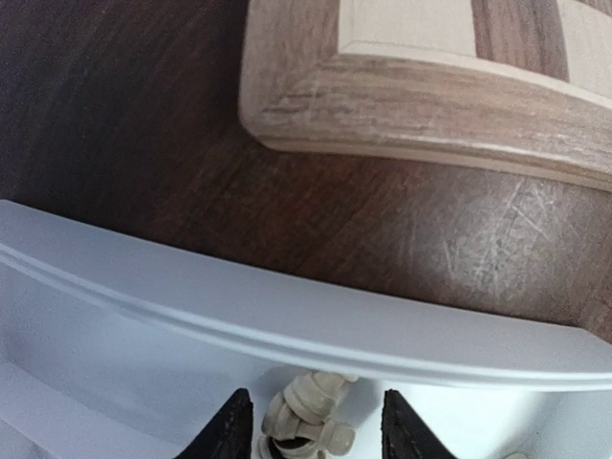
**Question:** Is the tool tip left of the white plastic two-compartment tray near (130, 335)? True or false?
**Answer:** false

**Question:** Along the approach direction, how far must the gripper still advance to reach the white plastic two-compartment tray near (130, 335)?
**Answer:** About 1.2 cm along the axis.

